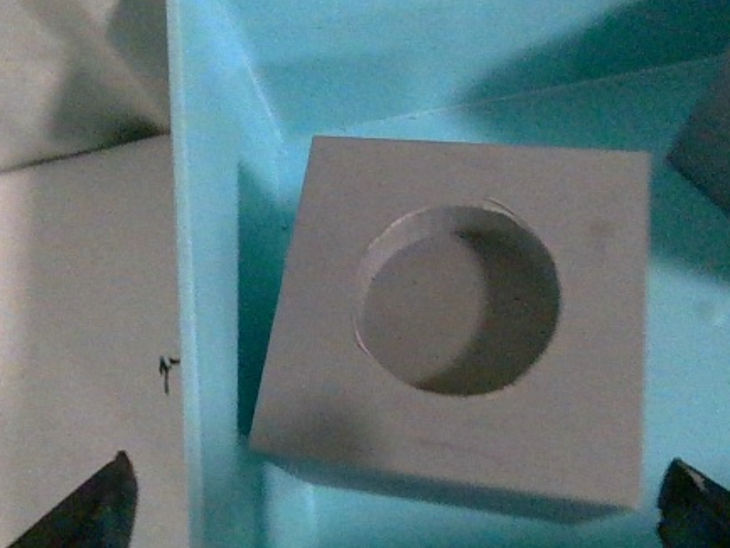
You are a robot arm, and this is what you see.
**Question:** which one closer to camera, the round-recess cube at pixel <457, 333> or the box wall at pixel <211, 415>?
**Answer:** the box wall

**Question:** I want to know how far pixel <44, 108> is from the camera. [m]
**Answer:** ~0.272 m

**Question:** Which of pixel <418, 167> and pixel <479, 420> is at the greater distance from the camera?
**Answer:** pixel <418, 167>

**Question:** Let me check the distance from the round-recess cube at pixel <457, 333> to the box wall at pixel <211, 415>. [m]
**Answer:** ~0.065 m

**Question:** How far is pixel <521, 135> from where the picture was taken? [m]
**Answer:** ~0.281 m

